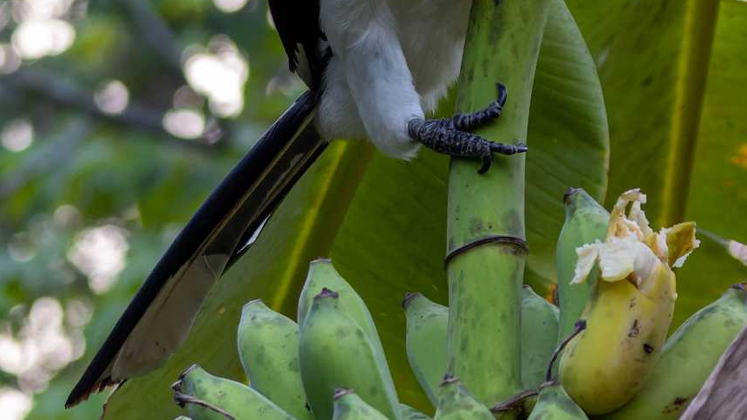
the banana stem @ [527, 3] → the peeled banana @ [624, 307] length (feet) = 0.5
point [517, 49] → point [427, 44] length (feet) = 1.2
point [309, 161] → point [344, 163] length (feet) = 0.1
point [427, 44] compared to the peeled banana @ [624, 307], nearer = peeled banana @ [624, 307]
the banana stem @ [527, 3]-point [309, 161] closer to camera = banana stem @ [527, 3]
point [344, 163] observed depth (feet) = 5.4
point [517, 49] distance from lens (feet) = 4.1
